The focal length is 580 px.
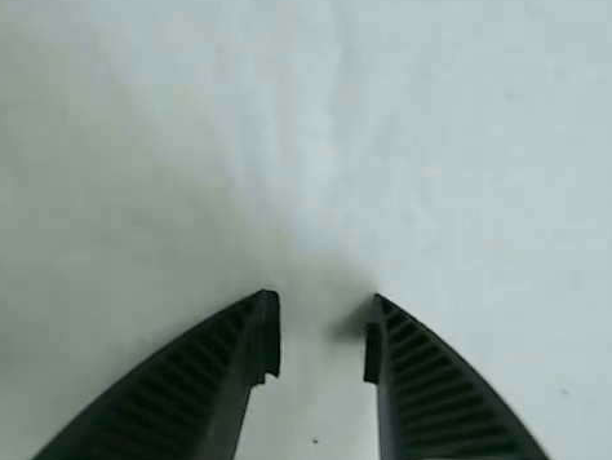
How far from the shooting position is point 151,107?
0.362 feet

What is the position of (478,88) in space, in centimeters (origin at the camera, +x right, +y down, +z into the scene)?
(3.4, -2.8, 11.3)

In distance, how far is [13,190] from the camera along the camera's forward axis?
112 mm

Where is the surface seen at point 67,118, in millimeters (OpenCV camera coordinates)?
(-45, -21, 110)

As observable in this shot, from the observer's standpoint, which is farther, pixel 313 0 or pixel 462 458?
pixel 313 0

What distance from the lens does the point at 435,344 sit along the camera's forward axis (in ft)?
0.35

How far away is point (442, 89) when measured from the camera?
113 mm

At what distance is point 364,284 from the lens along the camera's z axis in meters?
0.12

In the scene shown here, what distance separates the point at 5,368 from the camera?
0.394 feet

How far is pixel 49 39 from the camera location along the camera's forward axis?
10.7 cm

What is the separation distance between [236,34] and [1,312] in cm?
7.2

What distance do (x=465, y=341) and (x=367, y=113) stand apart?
53 millimetres

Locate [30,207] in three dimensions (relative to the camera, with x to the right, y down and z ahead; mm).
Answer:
(-53, -4, 113)

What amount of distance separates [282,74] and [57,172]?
47mm

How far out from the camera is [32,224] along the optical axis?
114 millimetres

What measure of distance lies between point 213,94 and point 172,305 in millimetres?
43

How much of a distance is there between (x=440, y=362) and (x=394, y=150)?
41 millimetres

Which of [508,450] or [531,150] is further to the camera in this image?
[531,150]

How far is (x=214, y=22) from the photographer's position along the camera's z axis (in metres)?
0.11

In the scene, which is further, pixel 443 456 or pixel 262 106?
pixel 262 106

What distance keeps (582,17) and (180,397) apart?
101mm
